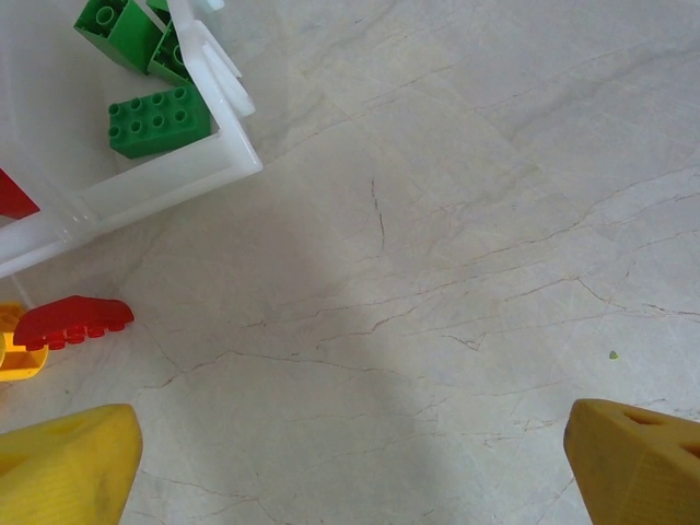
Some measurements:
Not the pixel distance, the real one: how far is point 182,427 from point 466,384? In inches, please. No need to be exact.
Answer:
7
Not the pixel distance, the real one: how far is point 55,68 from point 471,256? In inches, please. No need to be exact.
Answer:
11
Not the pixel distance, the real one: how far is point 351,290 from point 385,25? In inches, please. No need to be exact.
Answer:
7
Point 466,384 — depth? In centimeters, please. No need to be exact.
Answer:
23
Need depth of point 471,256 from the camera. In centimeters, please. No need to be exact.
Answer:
24
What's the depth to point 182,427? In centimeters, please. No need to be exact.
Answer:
26
